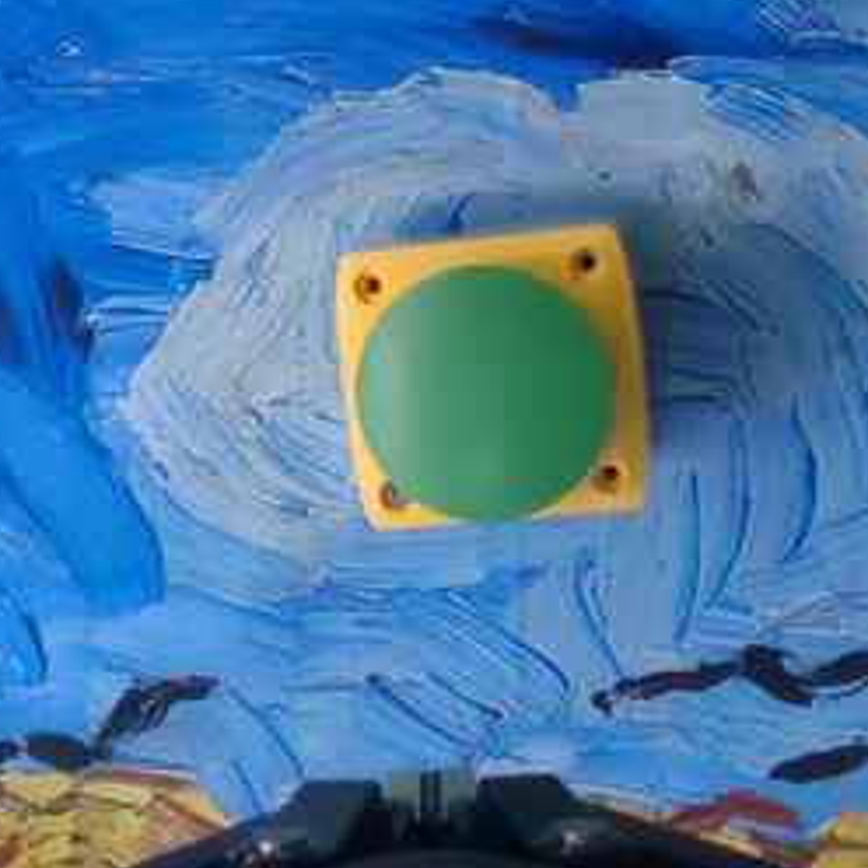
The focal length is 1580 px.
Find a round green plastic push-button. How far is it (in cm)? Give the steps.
Location: (484, 379)
Endpoints: (358, 393), (610, 393)
Span in pixels = 610 - 358 = 252 px
Physical span: about 5.8 cm
Depth = focal length * physical span / span in pixels = 1580 * 5.8 / 252 = 36.4 cm
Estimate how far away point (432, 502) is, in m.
0.361
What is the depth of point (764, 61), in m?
0.421
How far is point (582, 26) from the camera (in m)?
0.426
